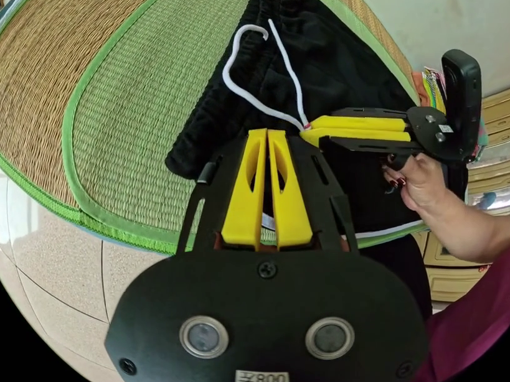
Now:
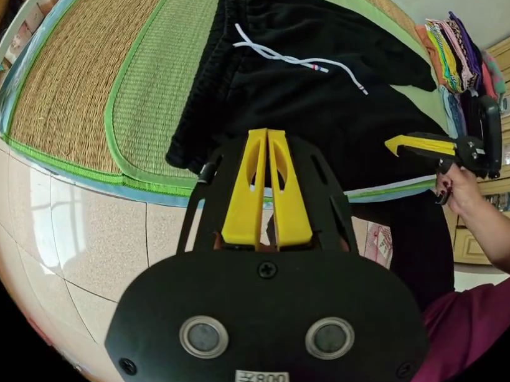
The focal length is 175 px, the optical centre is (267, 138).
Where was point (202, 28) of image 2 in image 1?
[217, 25]
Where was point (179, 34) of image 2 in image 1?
[186, 24]
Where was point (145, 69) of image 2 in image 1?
[132, 60]
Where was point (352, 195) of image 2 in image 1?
hidden
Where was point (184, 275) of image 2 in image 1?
on the gripper
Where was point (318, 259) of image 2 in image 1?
on the gripper
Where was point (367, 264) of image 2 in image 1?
on the gripper
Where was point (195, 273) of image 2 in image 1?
on the gripper
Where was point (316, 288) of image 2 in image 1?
on the gripper
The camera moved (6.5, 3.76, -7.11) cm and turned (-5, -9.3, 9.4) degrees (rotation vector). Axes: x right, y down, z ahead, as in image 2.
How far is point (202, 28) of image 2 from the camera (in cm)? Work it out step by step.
In image 1: (217, 25)
Lens distortion: too large to triangulate
Depth: about 32.2 cm
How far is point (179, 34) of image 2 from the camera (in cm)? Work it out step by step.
In image 1: (186, 24)
Lens distortion: too large to triangulate
Depth: about 30.0 cm
